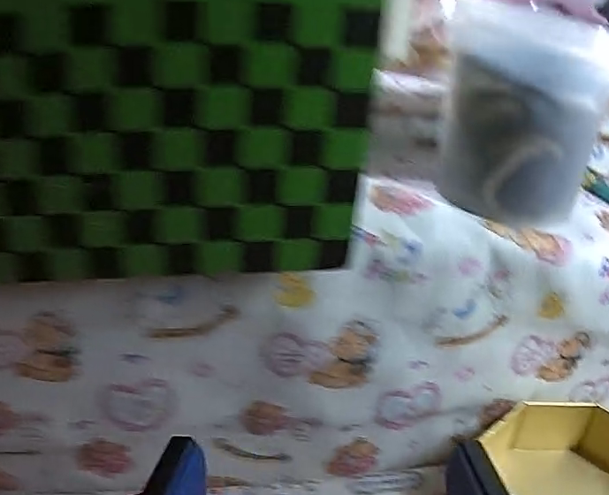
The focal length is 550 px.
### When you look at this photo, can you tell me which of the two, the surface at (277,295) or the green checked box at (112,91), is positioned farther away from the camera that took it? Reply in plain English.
The surface at (277,295) sits farther back.

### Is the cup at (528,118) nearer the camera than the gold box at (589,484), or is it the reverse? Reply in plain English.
The cup, I think.

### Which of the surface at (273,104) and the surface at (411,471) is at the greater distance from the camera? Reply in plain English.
It would be the surface at (411,471).

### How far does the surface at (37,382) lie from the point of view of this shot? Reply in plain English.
Roughly 0.209 m.

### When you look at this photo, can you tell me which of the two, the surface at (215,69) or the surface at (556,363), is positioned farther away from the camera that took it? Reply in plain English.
That would be the surface at (556,363).

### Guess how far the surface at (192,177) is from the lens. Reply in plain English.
It's 0.164 m away.

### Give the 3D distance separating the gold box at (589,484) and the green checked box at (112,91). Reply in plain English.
~0.309 m

